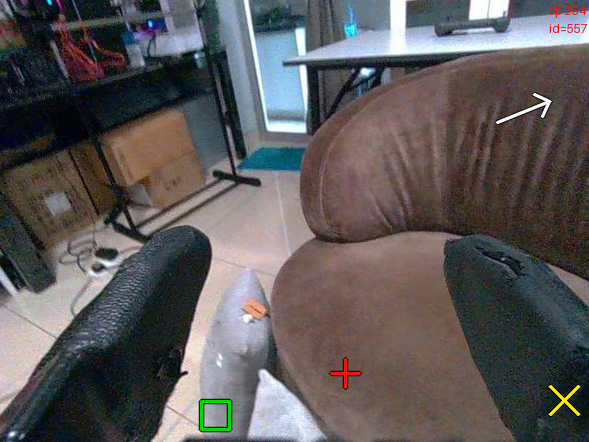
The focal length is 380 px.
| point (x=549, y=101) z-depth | 27 inches. |
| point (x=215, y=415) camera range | 29 inches. |
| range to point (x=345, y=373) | 22 inches. |
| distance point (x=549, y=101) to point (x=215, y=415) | 34 inches. |
